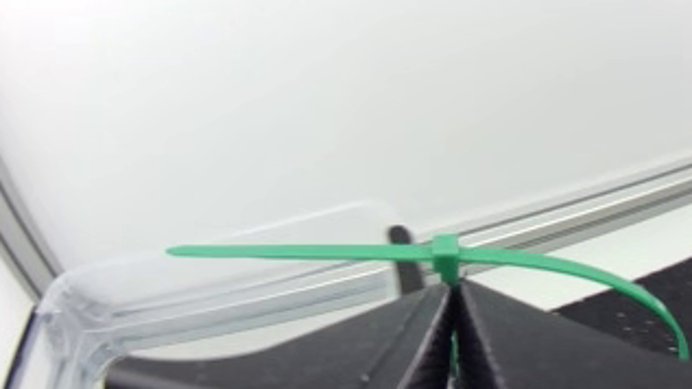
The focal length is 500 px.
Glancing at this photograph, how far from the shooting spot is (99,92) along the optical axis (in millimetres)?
402

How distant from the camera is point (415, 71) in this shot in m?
0.415

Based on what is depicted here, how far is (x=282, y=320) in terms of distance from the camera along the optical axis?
1.635ft

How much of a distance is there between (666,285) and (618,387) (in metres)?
0.442

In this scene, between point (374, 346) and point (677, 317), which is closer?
point (374, 346)

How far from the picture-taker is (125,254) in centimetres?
50.0

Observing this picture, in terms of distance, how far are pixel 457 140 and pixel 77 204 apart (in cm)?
39.3

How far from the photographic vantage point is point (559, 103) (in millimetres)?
440

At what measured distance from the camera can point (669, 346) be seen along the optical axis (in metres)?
0.337

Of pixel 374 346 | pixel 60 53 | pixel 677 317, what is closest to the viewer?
pixel 374 346

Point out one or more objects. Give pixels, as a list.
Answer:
- tie (321, 250)

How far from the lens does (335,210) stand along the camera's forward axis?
0.491 meters

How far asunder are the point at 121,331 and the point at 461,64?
0.453 metres

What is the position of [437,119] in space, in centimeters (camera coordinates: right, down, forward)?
(8.3, -6.9, 44.2)

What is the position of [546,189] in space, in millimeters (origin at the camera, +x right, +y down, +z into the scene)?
(213, -4, 498)

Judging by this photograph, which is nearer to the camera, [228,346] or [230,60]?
[230,60]

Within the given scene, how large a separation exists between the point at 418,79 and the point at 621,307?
0.900 feet

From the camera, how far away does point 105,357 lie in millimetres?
495
